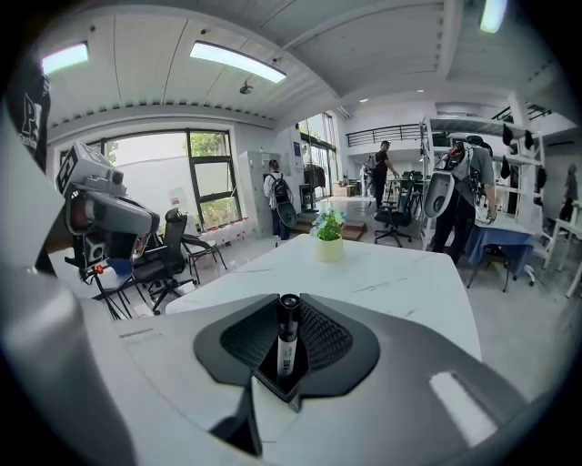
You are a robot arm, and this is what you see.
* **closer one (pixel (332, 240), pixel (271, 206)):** Pixel (332, 240)
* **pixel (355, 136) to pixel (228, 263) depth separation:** 8.4 ft
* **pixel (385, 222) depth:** 6.3 ft
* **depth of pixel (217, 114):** 6.8 ft
